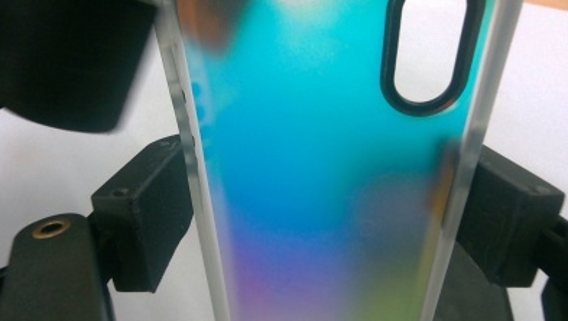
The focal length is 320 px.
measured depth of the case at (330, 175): 7.7 cm
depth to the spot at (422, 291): 9.3 cm
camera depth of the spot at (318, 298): 9.5 cm
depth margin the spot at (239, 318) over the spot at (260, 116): 3.0 cm
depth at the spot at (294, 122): 7.2 cm
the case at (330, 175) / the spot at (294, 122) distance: 1.6 cm
